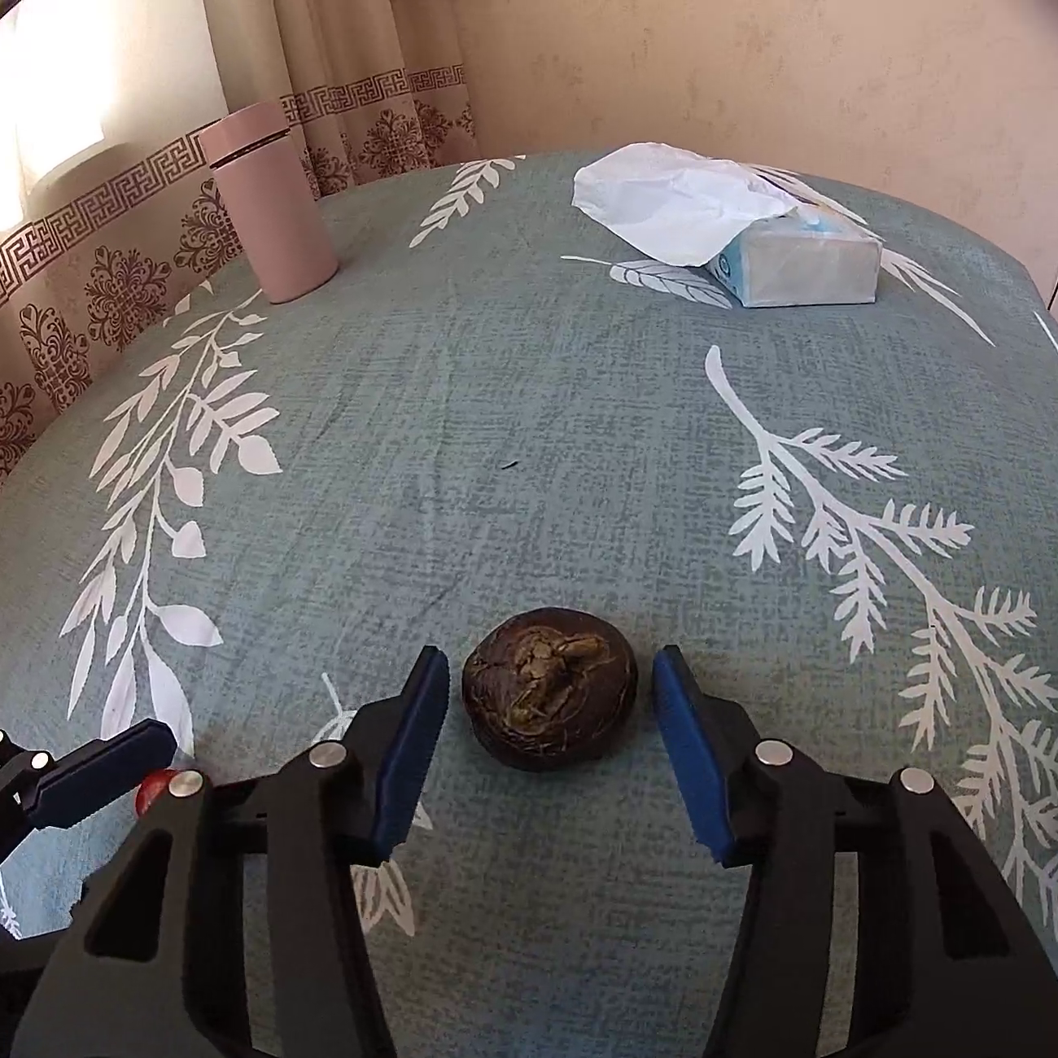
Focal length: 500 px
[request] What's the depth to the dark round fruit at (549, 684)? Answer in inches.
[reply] around 4.1 inches
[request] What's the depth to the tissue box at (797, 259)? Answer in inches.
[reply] around 7.8 inches
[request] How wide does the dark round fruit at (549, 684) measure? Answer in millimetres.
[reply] around 41 millimetres
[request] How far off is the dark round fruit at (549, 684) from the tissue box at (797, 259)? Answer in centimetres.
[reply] around 22.7 centimetres
